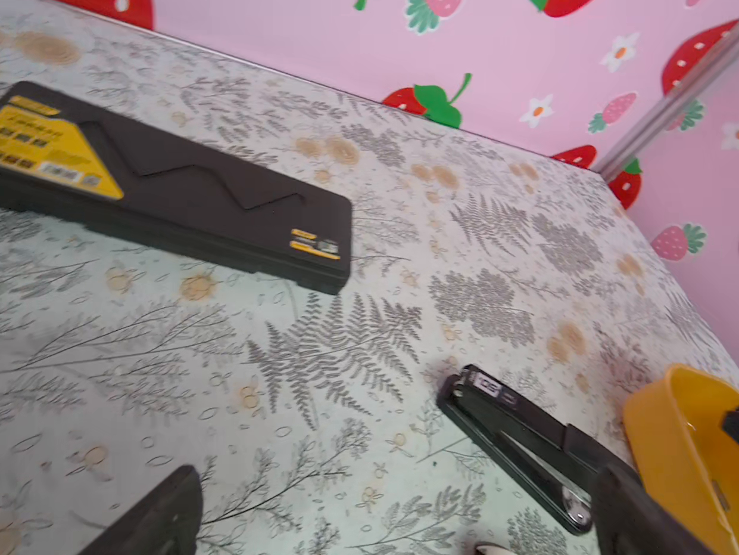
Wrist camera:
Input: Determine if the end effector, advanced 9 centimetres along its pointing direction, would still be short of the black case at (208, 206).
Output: yep
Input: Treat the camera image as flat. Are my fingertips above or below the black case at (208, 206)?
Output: below
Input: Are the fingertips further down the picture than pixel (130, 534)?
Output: nope
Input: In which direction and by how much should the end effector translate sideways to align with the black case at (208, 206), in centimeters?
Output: 13.5 centimetres left
